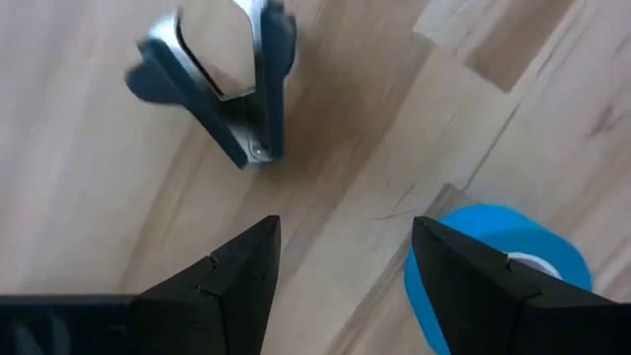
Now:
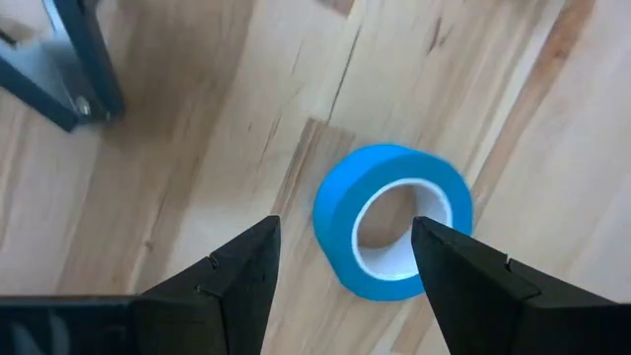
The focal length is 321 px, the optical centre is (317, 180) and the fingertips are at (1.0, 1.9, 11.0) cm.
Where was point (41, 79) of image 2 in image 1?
[233, 125]
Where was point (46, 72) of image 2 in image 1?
[237, 119]
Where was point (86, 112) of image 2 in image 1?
[257, 153]
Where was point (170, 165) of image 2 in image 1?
[309, 204]
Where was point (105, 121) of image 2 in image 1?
[267, 161]
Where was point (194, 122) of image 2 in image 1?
[339, 171]
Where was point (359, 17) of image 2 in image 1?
[519, 96]
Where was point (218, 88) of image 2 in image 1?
[365, 144]
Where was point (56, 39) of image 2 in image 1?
[250, 92]
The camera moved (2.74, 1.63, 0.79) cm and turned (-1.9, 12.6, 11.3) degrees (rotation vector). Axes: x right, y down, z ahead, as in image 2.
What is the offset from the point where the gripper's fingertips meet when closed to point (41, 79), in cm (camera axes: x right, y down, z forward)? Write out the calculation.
Match in image 1: (233, 125)
Lens distortion: small
Without the rotation = (233, 125) rotated by (1.9, -12.6, -11.3) degrees = (140, 135)
Parallax in x = 140 - 41 = 99 px
Pixels from centre = 140 - 317 = -177 px
Depth = (focal length × move right - pixels from centre × move ahead) / parallax = (321 × 2.74 - (-177) × 0.79) / 99 = (879.54 - (-139.83)) / 99 = 1019.37 / 99 = 10.3 cm
Right of the camera ≈ -9.0 cm
Down from the camera ≈ -3.3 cm
Offset = (right, down, depth) - fingertips = (-9.0, -3.3, 10.3) - (1.0, 1.9, 11.0) = (-10.0, -5.2, -0.7) cm
Between the fingers? no
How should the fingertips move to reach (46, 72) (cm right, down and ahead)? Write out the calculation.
Match in image 1: (237, 119)
Lens distortion: small
Without the rotation = (237, 119) rotated by (1.9, -12.6, -11.3) degrees = (143, 128)
Parallax in x = 143 - 46 = 97 px
Pixels from centre = 143 - 317 = -174 px
Depth = (focal length × move right - pixels from centre × move ahead) / parallax = (321 × 2.74 - (-174) × 0.79) / 97 = (879.54 - (-137.46)) / 97 = 1017 / 97 = 10.5 cm
Right of the camera ≈ -9.0 cm
Down from the camera ≈ -3.6 cm
Offset = (right, down, depth) - fingertips = (-9.0, -3.6, 10.5) - (1.0, 1.9, 11.0) = (-10.0, -5.5, -0.5) cm
Between the fingers? no
